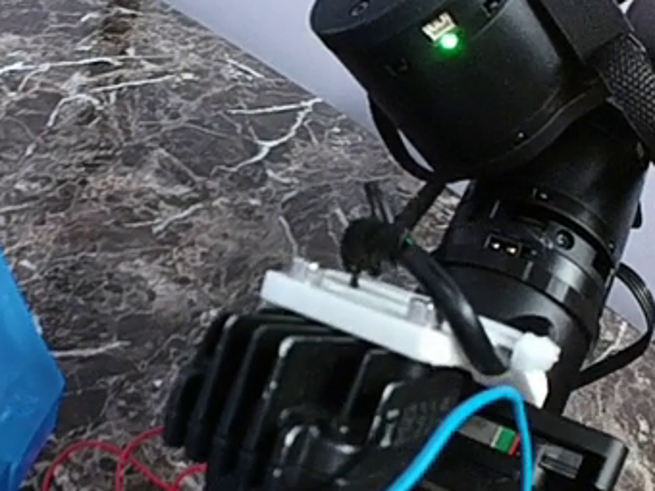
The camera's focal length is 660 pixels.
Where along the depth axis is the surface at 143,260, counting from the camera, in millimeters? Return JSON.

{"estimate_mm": 358}

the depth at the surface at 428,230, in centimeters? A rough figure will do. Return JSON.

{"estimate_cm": 51}

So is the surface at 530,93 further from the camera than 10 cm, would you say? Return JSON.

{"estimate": true}

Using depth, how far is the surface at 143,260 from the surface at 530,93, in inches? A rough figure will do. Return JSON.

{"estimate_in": 10}

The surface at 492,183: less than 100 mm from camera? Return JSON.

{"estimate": false}

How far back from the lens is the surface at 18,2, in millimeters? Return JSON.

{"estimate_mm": 531}

